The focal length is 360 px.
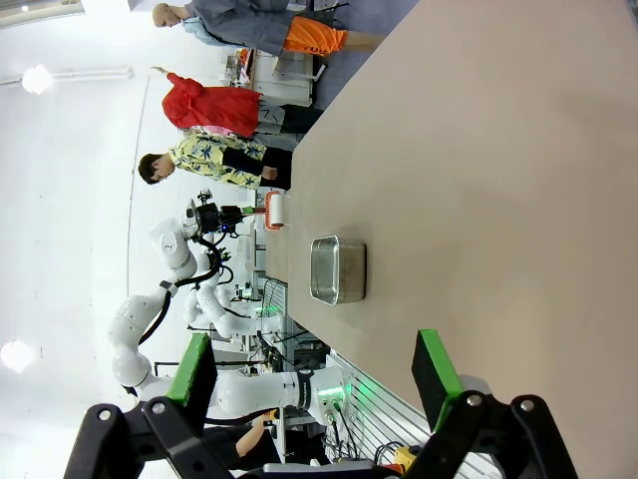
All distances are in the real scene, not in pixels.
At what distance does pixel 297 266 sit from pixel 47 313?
4706 millimetres

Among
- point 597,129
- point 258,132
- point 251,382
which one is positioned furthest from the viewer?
point 258,132

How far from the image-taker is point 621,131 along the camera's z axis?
0.625 ft

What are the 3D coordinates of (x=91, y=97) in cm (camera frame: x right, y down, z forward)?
(-321.0, -208.6, 405.9)

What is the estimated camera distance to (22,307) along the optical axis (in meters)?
3.755

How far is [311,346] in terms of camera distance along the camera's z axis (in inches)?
93.71

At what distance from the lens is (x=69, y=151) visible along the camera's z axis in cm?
400.9

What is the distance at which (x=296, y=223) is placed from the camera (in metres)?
1.175

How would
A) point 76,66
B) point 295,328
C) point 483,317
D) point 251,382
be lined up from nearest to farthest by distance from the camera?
point 483,317, point 251,382, point 295,328, point 76,66

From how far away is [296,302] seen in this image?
1.133 meters

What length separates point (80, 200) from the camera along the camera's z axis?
412.6cm

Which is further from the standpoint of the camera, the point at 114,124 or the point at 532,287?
the point at 114,124

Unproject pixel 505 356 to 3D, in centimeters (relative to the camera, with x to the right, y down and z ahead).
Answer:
(18.0, 10.7, 30.7)

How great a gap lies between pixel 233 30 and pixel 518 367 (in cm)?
219.4

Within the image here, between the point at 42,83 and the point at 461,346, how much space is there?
4.145m

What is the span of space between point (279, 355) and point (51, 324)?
388.6 centimetres

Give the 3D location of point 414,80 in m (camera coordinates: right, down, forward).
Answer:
(0.139, -0.245, 0.486)

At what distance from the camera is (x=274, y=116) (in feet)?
10.222

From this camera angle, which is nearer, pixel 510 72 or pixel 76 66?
pixel 510 72

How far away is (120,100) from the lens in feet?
13.902

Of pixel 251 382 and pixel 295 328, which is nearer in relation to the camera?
pixel 251 382

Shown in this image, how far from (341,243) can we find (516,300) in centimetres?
35.3

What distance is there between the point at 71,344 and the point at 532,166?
5.461 m
